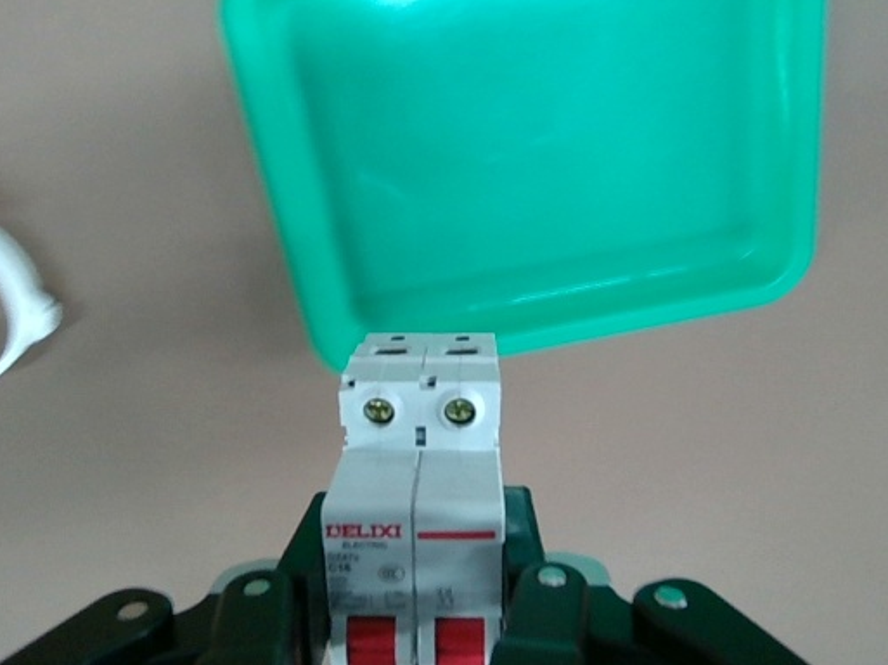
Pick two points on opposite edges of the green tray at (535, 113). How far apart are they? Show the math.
Actual size: about 33.2 cm
Opposite edges: (262, 172), (821, 72)
Size in the image = sqrt((821 - 262)^2 + (172 - 72)^2) = 568 px
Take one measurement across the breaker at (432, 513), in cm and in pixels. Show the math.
Actual size: about 3.5 cm
Opposite edges: (322, 513), (502, 513)
Size in the image = 502 - 322 = 180 px
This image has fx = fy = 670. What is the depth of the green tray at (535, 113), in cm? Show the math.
Depth = focal length * actual size / size in the image = 670 * 33.2 / 568 = 39.2 cm
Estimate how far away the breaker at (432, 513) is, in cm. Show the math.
Depth = focal length * actual size / size in the image = 670 * 3.5 / 180 = 13.0 cm
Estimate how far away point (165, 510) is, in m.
0.502
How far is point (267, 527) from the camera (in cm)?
51.7
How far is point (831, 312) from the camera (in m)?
0.485
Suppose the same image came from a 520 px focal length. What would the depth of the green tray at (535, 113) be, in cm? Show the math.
Depth = focal length * actual size / size in the image = 520 * 33.2 / 568 = 30.4 cm
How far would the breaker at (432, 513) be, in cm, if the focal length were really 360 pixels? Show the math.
Depth = focal length * actual size / size in the image = 360 * 3.5 / 180 = 7.0 cm
